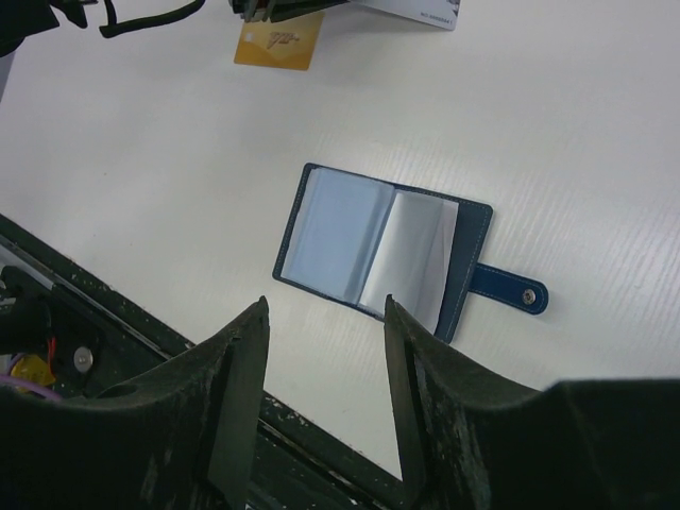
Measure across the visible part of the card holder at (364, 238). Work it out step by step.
Actual size ≈ 20.7 cm
Opposite edges: (289, 220), (547, 298)
Size in pixels = √((547 - 289)² + (298 - 220)²) = 270 px
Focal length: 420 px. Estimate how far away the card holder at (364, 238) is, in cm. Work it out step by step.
Depth = focal length · actual size / size in pixels = 420 · 20.7 / 270 = 32.2 cm
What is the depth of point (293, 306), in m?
0.36
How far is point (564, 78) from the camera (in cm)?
28.2
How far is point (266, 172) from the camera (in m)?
0.38
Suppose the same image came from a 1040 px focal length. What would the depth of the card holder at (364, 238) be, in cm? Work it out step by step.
Depth = focal length · actual size / size in pixels = 1040 · 20.7 / 270 = 79.7 cm
